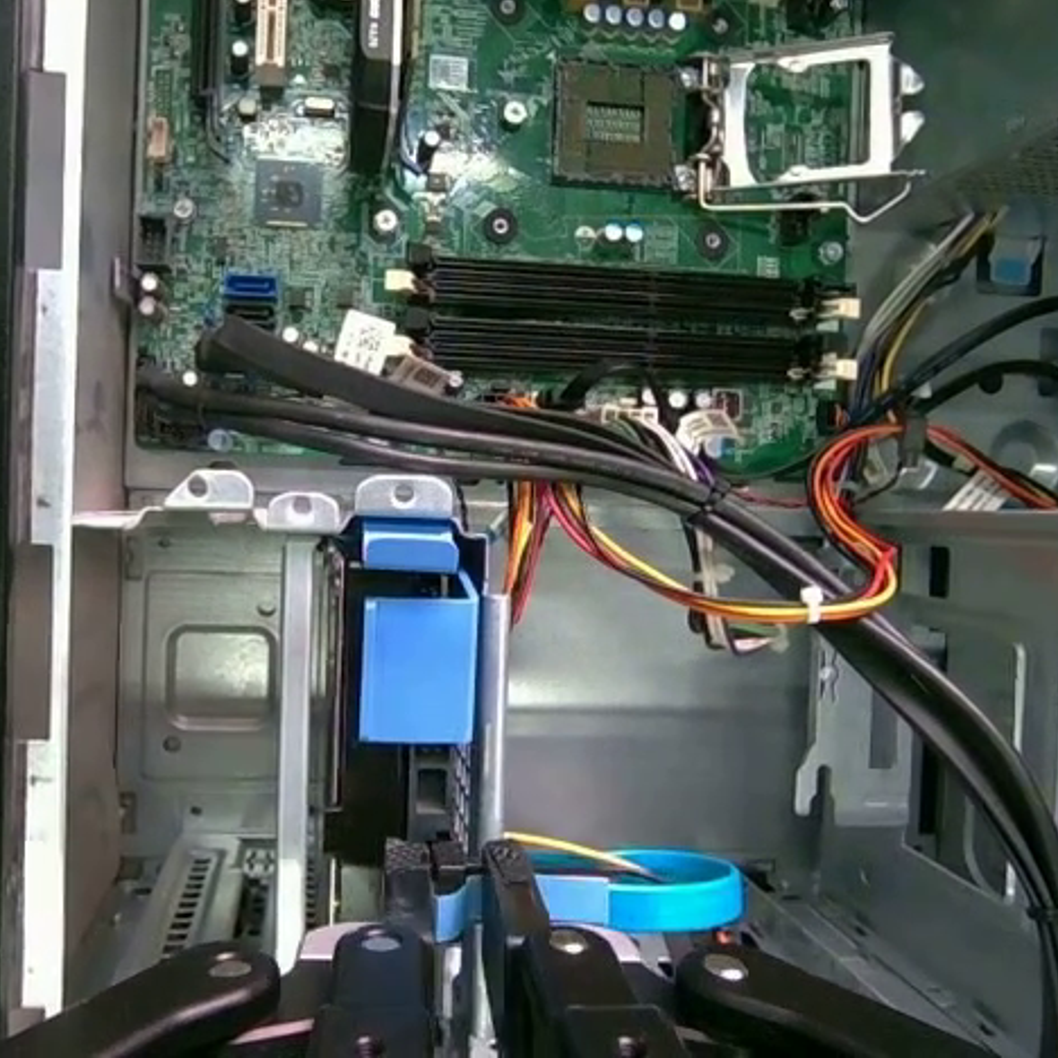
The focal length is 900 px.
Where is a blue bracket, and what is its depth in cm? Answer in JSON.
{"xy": [421, 640], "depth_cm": 16.0}
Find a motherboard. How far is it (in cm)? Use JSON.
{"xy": [428, 175], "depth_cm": 29.9}
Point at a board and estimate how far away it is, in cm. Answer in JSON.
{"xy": [256, 193], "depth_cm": 29.3}
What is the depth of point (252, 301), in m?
0.29
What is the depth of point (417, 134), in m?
0.30
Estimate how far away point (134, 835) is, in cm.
30.5
